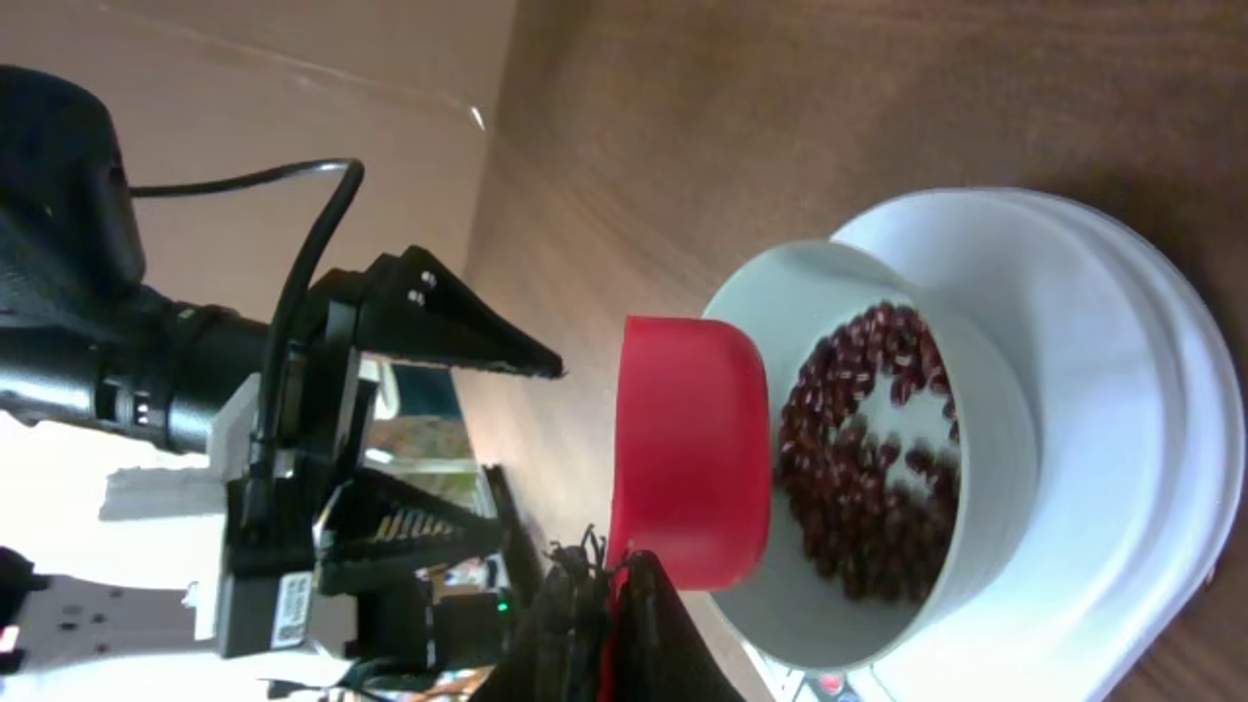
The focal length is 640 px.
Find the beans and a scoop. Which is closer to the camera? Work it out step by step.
Beans: at (870, 459), depth ≈ 20.3 cm
Scoop: at (687, 453), depth ≈ 11.4 cm
Comparison: 11.4 < 20.3
Closer: scoop
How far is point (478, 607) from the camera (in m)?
0.54
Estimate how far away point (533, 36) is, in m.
0.76
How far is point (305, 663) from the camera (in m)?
0.44
